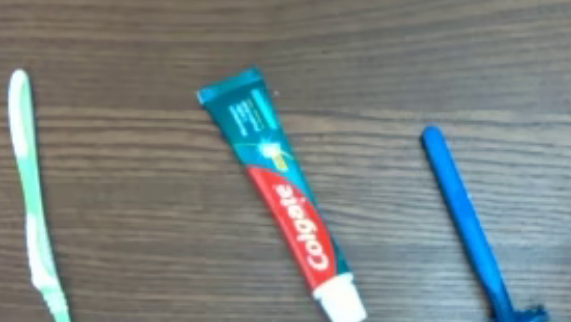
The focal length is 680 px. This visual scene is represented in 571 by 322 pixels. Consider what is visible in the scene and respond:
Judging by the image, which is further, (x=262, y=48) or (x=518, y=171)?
(x=262, y=48)

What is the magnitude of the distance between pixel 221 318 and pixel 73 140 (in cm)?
12.3

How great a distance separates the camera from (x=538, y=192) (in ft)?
1.104

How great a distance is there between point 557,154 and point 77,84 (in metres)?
0.260

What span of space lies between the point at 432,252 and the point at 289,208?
0.076 m

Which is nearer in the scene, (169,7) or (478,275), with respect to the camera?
(478,275)

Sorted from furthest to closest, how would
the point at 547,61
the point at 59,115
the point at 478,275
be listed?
1. the point at 59,115
2. the point at 547,61
3. the point at 478,275

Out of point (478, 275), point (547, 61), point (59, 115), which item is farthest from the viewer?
point (59, 115)

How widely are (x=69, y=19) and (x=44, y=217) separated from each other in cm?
11.0

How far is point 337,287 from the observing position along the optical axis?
31.8 centimetres

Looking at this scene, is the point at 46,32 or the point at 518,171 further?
the point at 46,32

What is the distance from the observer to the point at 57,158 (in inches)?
14.78

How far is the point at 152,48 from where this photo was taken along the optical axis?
15.20 inches

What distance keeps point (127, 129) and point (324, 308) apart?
0.142m

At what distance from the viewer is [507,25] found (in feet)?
1.192

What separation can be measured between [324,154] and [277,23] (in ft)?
0.264

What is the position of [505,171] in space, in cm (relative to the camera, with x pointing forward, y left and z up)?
(34.2, -11.6, -0.6)

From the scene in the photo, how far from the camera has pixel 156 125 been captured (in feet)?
1.225

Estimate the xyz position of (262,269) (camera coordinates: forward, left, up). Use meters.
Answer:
(0.346, 0.010, -0.054)

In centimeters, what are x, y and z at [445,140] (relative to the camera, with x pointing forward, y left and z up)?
(35.0, -8.5, 1.1)

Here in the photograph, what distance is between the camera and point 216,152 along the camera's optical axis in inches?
14.37

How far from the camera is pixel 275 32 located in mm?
380

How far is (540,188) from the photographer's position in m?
0.337
